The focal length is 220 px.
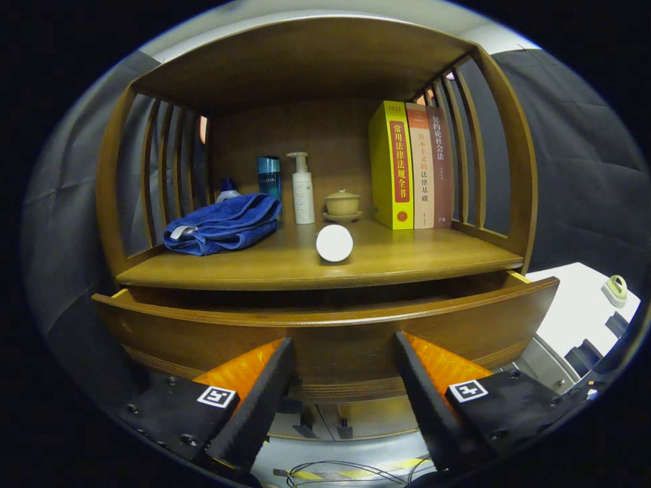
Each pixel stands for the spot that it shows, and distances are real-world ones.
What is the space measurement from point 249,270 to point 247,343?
0.104 meters

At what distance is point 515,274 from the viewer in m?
0.182

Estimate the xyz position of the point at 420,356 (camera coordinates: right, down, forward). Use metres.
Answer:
(0.052, 0.071, 0.100)

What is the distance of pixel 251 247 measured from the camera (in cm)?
32.3

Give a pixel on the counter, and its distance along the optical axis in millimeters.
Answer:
[321,266], 228 millimeters

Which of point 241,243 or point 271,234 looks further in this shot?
point 271,234

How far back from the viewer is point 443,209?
357 millimetres

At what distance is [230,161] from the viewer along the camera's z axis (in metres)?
0.499

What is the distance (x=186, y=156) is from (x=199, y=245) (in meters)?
0.275

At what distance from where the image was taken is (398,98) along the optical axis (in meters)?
0.426

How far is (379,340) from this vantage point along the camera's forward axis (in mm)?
132

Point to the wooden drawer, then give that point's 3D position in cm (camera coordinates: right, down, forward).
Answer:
(336,325), at (0.6, 5.9, 13.0)

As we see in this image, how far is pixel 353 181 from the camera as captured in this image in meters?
0.509

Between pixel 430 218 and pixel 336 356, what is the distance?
0.322m

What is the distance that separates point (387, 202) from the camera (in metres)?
0.388

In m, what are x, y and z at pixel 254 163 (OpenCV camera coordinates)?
(-0.178, -0.231, 0.500)

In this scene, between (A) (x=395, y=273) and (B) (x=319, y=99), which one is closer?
(A) (x=395, y=273)

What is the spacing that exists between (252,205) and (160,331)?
275 millimetres

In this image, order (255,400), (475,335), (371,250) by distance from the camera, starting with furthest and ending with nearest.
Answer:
(371,250)
(475,335)
(255,400)
